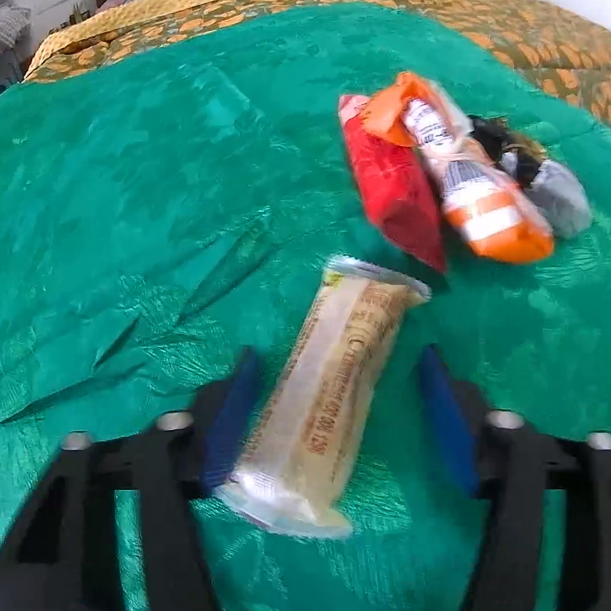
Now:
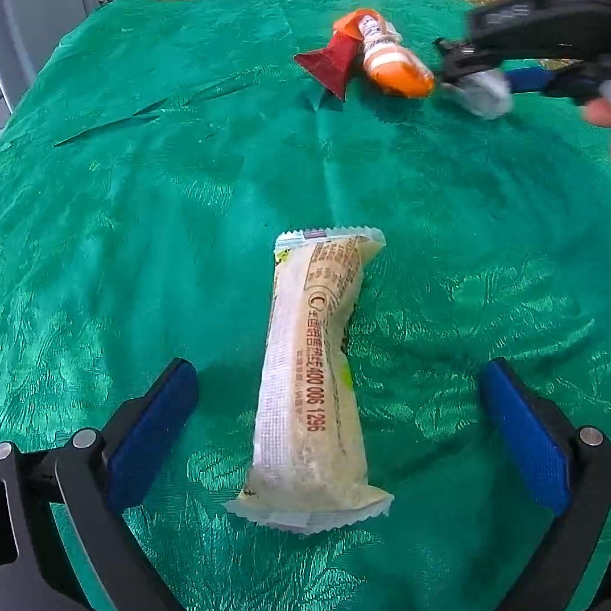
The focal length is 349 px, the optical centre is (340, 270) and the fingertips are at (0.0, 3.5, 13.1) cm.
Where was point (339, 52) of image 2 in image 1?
[419, 192]
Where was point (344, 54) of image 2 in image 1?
[423, 192]
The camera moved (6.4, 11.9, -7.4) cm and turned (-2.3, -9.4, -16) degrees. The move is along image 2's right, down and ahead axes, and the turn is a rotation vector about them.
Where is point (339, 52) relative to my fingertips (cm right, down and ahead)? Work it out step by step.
In image 1: (419, 192)
Lens distortion: noticeable, but triangulation still works here
Corrected for the turn = (419, 192) rotated by (2.3, 9.4, 16) degrees = (505, 207)
Shift in x = 505 - 339 = 166 px
Pixels from centre = 505 - 340 = 165 px
Depth = (focal length × move right - pixels from centre × move ahead) / shift = (349 × 6.4 - 165 × (-7.4)) / 166 = (2233.6 - (-1221)) / 166 = 3454.6 / 166 = 20.8 cm
Right of the camera ≈ -0.1 cm
Down from the camera ≈ -15.1 cm
Offset = (right, down, depth) - fingertips = (-0.1, -15.1, 20.8) - (0.0, 3.5, 13.1) = (-0.1, -18.6, 7.7) cm
Between the fingers? no
